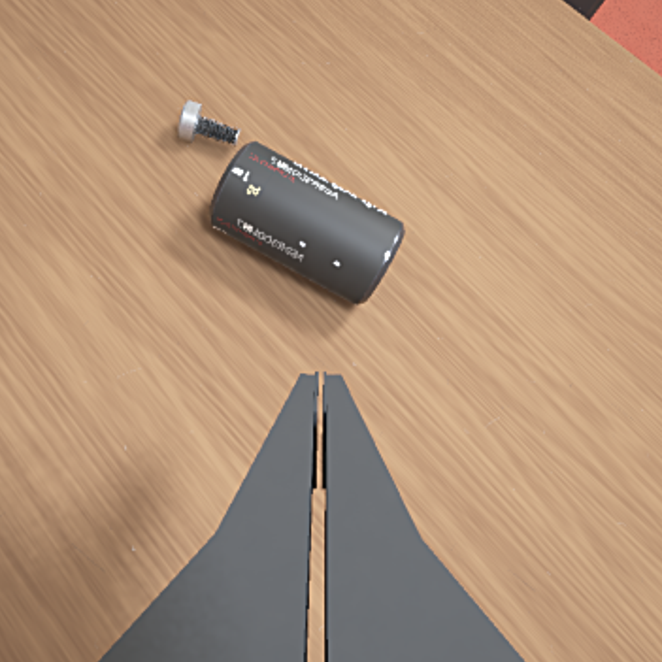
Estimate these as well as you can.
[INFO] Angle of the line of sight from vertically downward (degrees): 36°
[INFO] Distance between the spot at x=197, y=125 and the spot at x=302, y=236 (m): 0.143 metres
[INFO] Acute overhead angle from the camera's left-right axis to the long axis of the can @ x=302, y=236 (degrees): 22°
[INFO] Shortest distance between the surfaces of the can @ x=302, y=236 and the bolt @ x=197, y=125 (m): 0.036 metres
